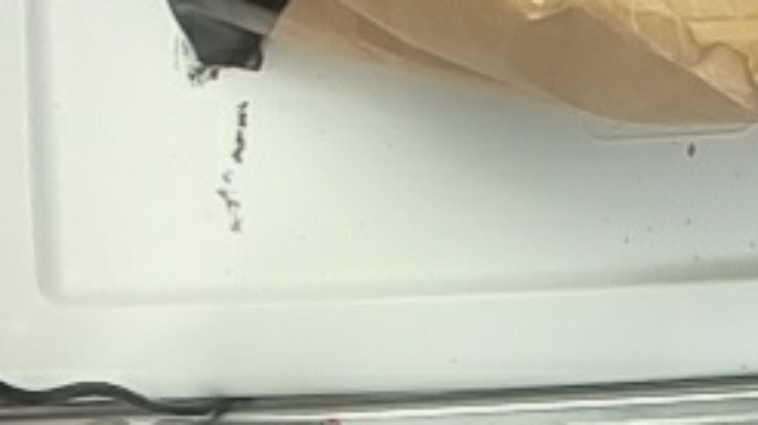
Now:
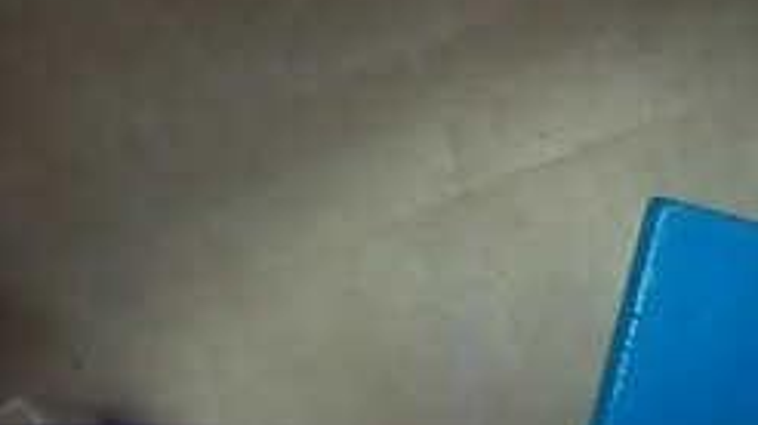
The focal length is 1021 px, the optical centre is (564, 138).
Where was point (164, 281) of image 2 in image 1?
out of view
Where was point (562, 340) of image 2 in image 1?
out of view
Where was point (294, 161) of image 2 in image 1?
out of view
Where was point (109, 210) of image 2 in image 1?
out of view
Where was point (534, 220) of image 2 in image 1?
out of view
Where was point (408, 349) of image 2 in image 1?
out of view
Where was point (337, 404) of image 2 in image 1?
out of view
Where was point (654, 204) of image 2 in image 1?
out of view
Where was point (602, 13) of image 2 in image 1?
out of view
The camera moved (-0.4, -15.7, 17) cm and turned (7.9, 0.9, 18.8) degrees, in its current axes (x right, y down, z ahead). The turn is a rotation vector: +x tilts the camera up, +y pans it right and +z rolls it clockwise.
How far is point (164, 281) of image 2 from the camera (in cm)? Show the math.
In image 1: out of view, so can't triangulate
Depth by eye: about 14.5 cm
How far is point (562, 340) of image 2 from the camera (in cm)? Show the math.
In image 1: out of view, so can't triangulate
Depth by eye: about 14.4 cm
